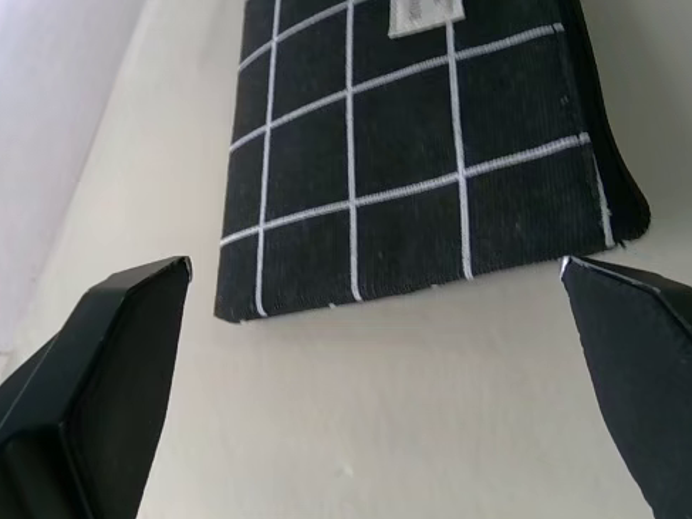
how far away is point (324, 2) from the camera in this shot It's roughly 20.2 centimeters from the lens.
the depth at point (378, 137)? Depth: 17.2 centimeters.
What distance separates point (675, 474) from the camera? Approximately 7.2 centimeters.
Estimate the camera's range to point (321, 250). It's 17.1 centimeters away.
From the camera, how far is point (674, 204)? About 13.7 centimeters from the camera.
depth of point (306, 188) Maybe 17.9 centimeters.
